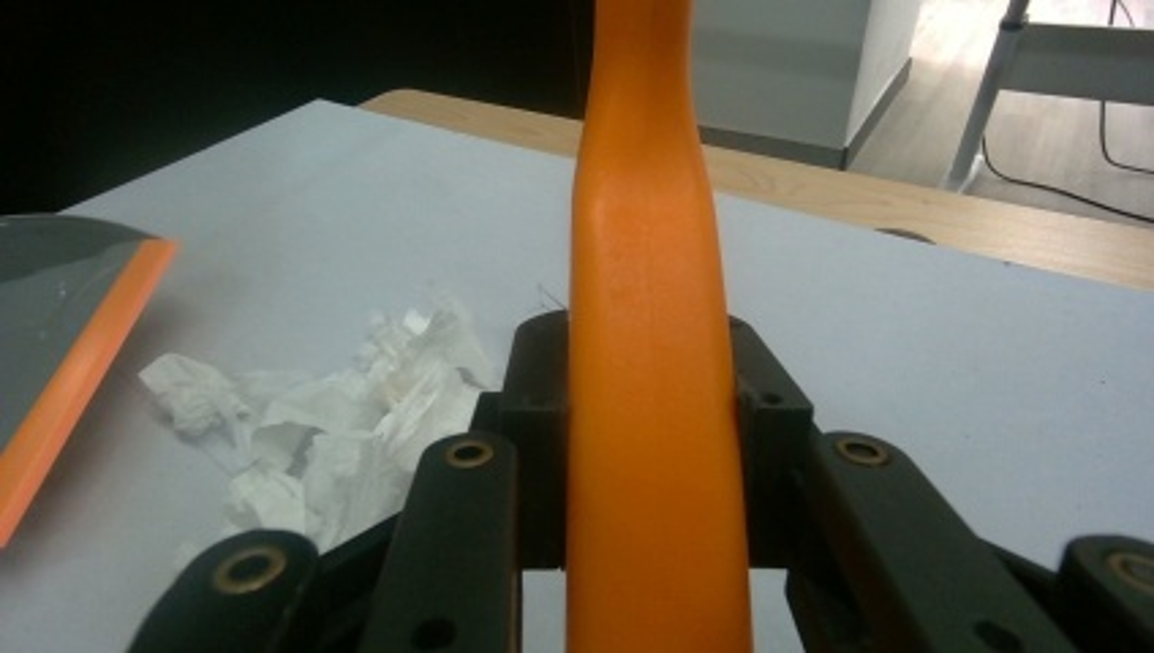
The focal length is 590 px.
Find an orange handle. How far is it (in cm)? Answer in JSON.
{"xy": [654, 556], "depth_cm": 7.0}
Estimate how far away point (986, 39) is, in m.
2.286
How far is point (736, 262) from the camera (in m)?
0.323
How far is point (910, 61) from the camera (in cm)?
208.6
